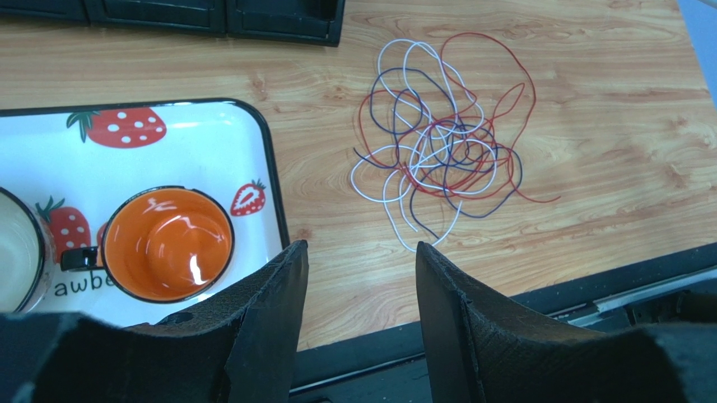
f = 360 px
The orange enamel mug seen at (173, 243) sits 13 in from the camera.
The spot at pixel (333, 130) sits 16 in from the camera.
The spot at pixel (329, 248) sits 15 in from the camera.
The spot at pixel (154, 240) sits 13 in from the camera.
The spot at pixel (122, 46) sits 15 in from the camera.
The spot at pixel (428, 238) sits 17 in from the camera.
